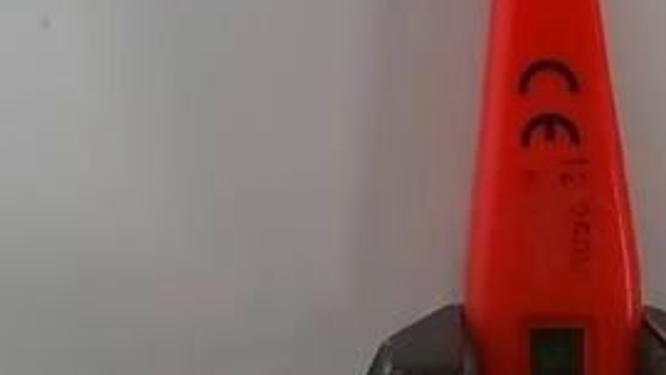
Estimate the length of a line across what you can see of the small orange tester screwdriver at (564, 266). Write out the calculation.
Physical size: about 1.6 cm
Opposite edges: (469, 268), (637, 266)
Apparent size = sqrt((637 - 469)^2 + (268 - 266)^2) = 168 px
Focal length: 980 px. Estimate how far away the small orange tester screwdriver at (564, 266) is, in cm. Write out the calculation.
Distance = focal length * physical size / apparent size = 980 * 1.6 / 168 = 9.3 cm
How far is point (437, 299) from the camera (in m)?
0.096
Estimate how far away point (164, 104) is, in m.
0.095
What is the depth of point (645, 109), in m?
0.096
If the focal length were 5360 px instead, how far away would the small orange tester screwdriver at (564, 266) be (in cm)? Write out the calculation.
Distance = focal length * physical size / apparent size = 5360 * 1.6 / 168 = 51.0 cm
